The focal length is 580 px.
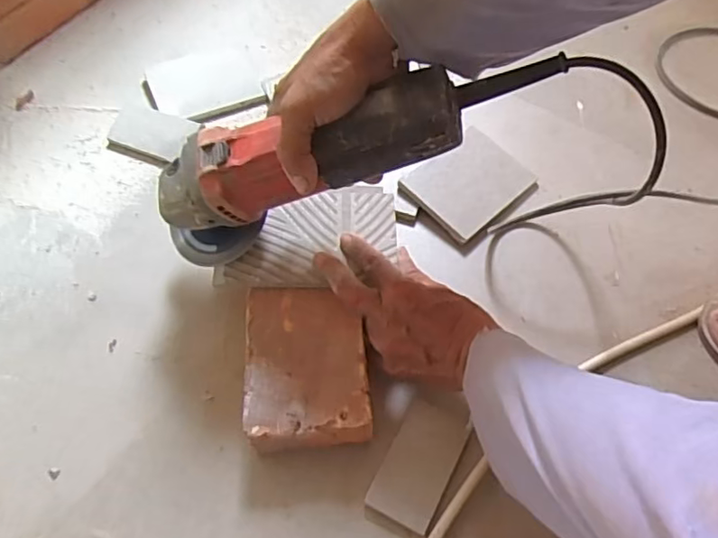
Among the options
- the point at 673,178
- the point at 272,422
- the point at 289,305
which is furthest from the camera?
the point at 673,178

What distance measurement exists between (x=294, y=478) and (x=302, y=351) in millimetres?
101

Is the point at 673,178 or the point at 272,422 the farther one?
the point at 673,178

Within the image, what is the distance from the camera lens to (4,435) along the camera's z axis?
46.2 centimetres

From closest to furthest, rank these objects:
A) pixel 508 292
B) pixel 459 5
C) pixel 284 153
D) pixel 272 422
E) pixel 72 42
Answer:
pixel 459 5 < pixel 284 153 < pixel 272 422 < pixel 508 292 < pixel 72 42

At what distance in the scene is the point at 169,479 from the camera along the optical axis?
454 millimetres

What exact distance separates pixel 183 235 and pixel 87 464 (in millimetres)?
196

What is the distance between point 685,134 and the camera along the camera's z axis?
634 millimetres

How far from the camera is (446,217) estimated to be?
1.856 ft

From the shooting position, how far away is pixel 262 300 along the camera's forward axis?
1.559 feet

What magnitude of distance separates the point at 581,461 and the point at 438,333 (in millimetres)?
178

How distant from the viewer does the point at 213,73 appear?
66.1 cm

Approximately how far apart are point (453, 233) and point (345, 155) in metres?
0.20

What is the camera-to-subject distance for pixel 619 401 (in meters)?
0.28

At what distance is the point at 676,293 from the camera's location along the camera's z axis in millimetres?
543

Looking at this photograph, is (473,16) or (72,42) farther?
(72,42)

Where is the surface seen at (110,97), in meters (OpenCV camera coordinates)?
(-0.276, -0.190, 0.643)

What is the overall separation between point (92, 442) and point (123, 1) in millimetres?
535

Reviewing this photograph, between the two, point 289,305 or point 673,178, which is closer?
point 289,305

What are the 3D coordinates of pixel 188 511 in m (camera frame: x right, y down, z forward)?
(-0.130, 0.185, 0.443)

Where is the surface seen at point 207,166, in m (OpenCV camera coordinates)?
(-0.106, -0.072, 0.409)

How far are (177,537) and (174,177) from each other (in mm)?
271

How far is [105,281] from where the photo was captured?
0.54 metres
